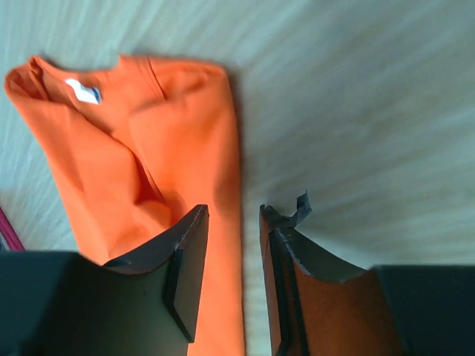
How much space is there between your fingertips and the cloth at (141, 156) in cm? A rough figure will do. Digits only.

7

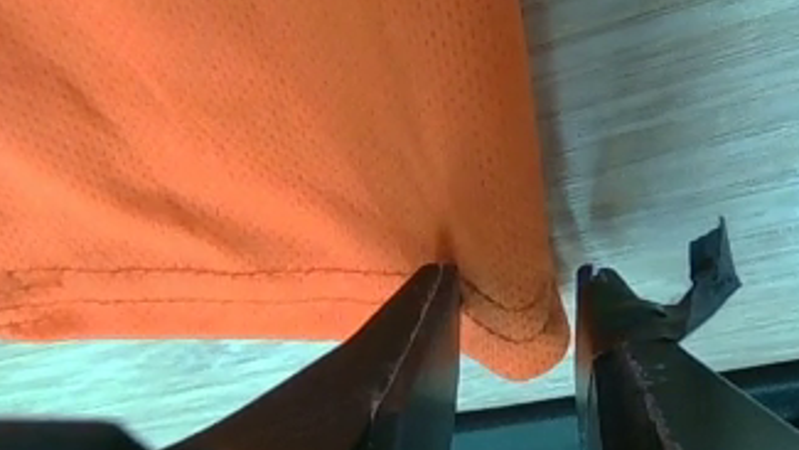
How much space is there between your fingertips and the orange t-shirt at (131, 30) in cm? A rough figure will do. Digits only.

7

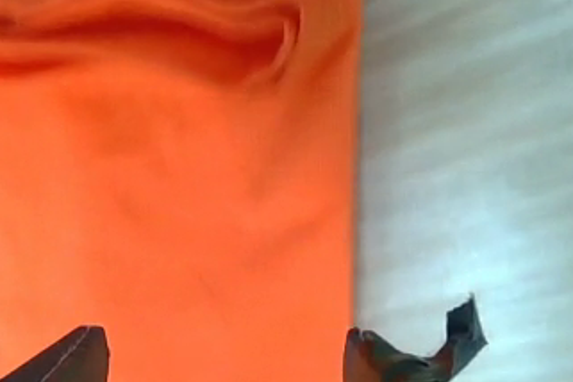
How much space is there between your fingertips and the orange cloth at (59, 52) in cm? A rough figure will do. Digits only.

12

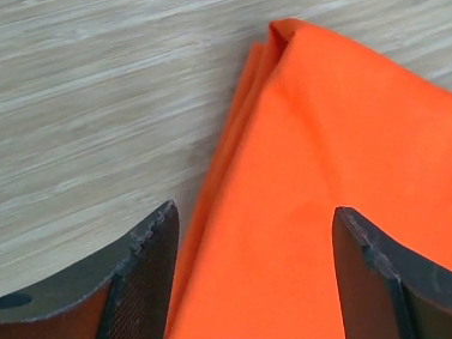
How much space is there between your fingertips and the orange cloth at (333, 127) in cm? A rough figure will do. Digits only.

11

